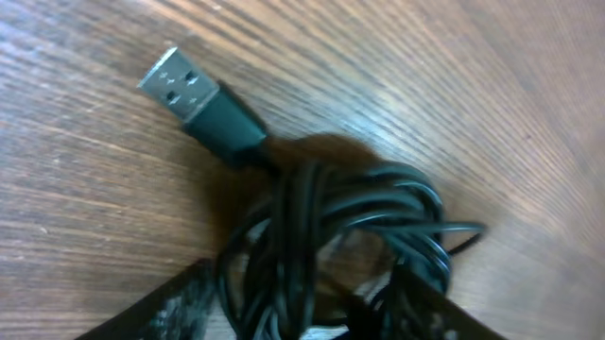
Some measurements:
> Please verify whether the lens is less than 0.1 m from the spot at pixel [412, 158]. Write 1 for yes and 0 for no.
0
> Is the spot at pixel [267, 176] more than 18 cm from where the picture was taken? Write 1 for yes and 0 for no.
0
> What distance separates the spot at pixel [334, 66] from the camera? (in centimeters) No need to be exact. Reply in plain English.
From where the picture was taken, the spot at pixel [334, 66] is about 9 cm away.
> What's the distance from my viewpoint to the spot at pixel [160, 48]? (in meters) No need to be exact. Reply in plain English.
The spot at pixel [160, 48] is at a depth of 0.07 m.
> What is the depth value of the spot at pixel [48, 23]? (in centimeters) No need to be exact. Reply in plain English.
The distance between the lens and the spot at pixel [48, 23] is 6 cm.
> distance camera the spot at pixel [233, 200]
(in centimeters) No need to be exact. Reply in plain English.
The z-distance from the camera to the spot at pixel [233, 200] is 9 cm.
